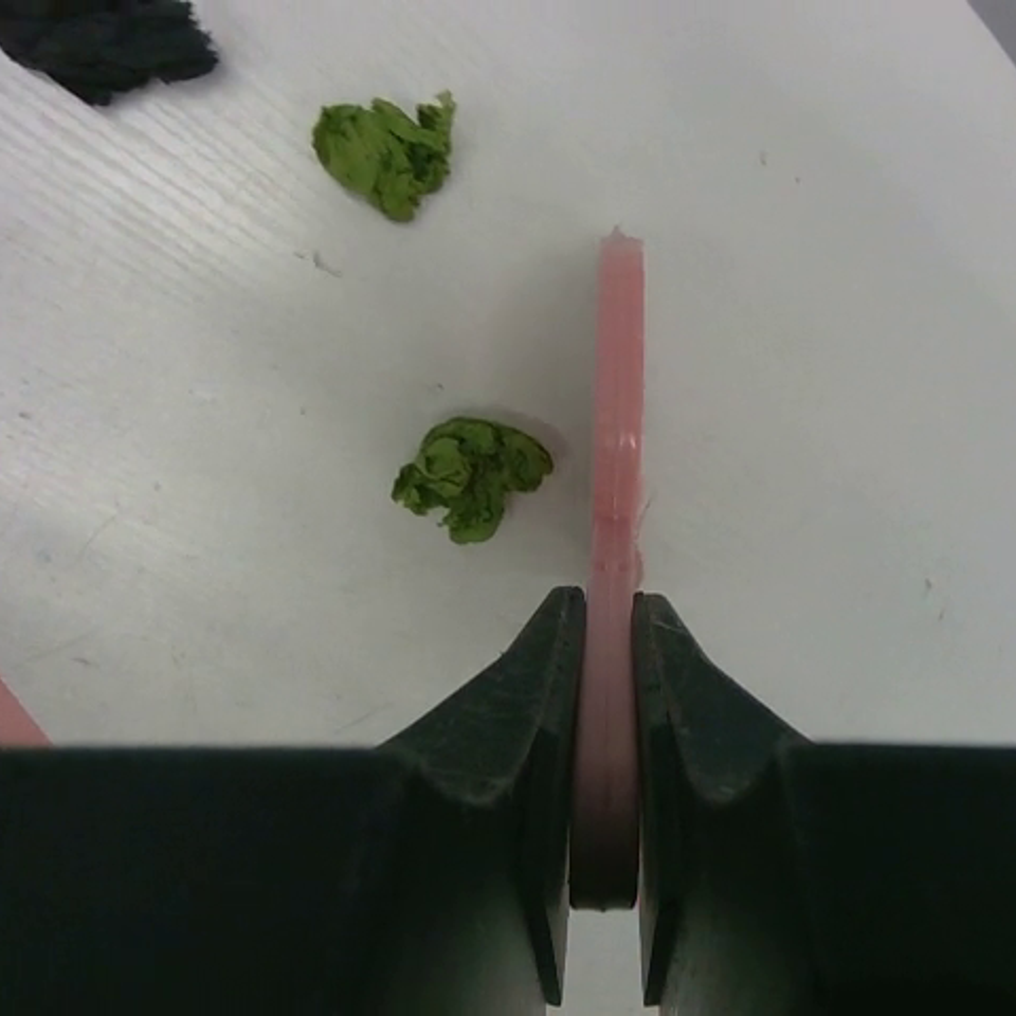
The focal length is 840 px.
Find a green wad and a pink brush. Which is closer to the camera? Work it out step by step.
Green wad: pixel (470, 464), depth ≈ 24.6 cm
Pink brush: pixel (602, 862), depth ≈ 10.0 cm
Depths: 10.0 < 24.6
Closer to the camera: pink brush
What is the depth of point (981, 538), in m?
0.346
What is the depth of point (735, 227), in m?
0.276
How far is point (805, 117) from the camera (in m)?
0.275
